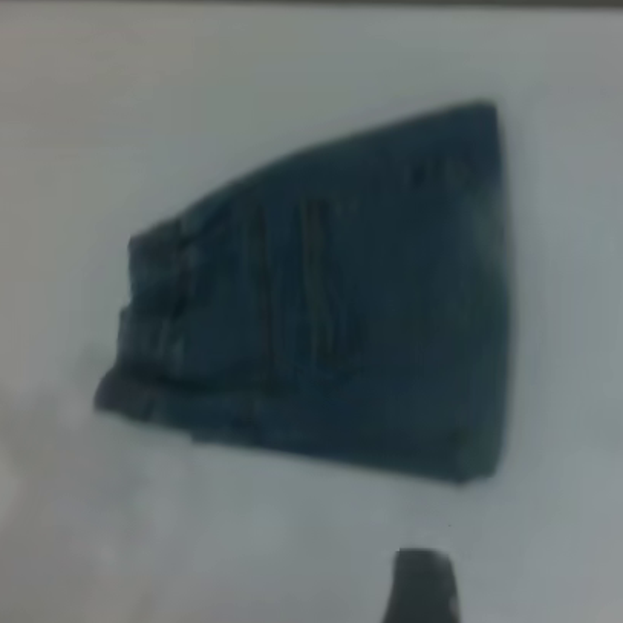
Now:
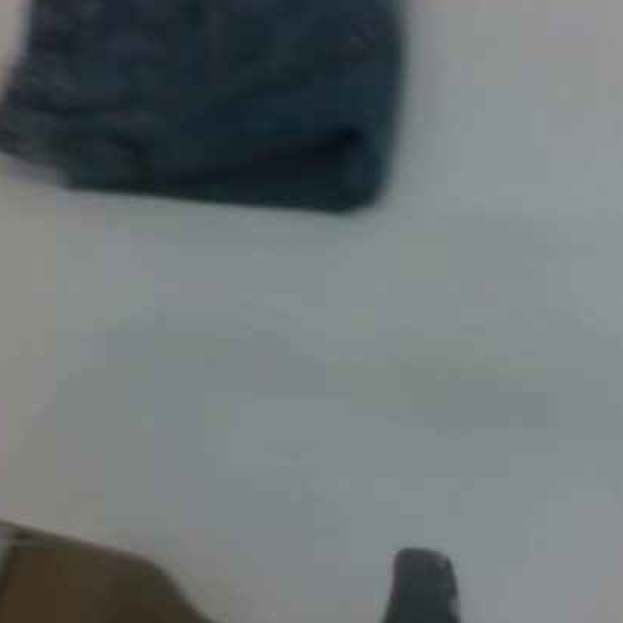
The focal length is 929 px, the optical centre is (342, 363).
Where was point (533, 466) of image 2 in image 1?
out of view
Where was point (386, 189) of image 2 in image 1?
[505, 471]
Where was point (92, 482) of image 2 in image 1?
out of view
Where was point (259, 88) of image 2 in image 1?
[369, 363]
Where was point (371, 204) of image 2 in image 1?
[490, 489]
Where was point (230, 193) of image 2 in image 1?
[349, 469]
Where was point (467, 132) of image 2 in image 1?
[588, 406]
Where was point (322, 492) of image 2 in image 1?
out of view
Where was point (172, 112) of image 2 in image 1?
[287, 384]
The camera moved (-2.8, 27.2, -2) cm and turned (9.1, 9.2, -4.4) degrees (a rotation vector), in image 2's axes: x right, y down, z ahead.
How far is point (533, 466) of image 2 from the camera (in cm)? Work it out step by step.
Same point in image 1: out of view, so can't triangulate
Estimated depth ≈ 49.0 cm
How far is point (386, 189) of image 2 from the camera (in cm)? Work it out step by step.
Same point in image 1: (505, 471)
Lens distortion: small
Without the rotation = (505, 471) rotated by (-9.1, -9.2, 4.4) degrees = (342, 629)
Disparity in y = 629 - 189 = 440 px
Pixels from centre = 629 - 363 = 266 px
Depth = (focal length × move down - pixels from centre × move ahead) / disparity = (929 × 27.2 - 266 × (-2)) / 440 = (25268.8 - (-532)) / 440 = 25800.8 / 440 = 58.6 cm
